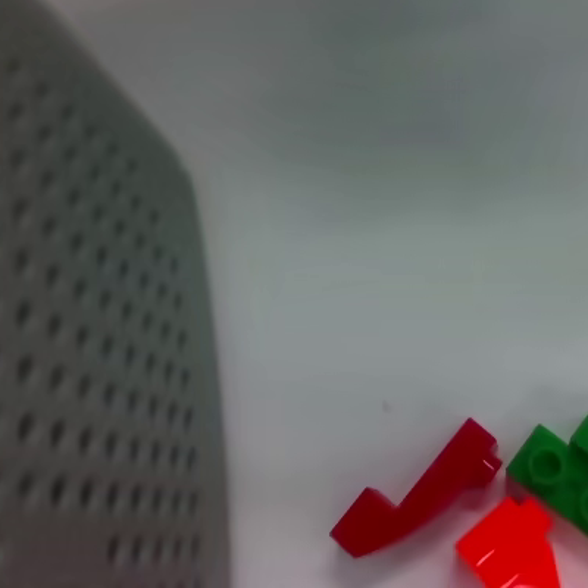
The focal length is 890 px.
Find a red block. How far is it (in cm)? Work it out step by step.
Position in the image: (374, 522)
Opposite edges: (341, 545), (494, 440)
Size in the image = √((494 - 341)² + (545 - 440)²) = 186 px
Actual size ≈ 4.8 cm
Distance = focal length · actual size / size in the image = 890 · 4.8 / 186 = 23.0 cm
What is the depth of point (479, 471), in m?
0.236
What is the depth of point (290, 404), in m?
0.261
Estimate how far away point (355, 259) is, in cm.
27.0
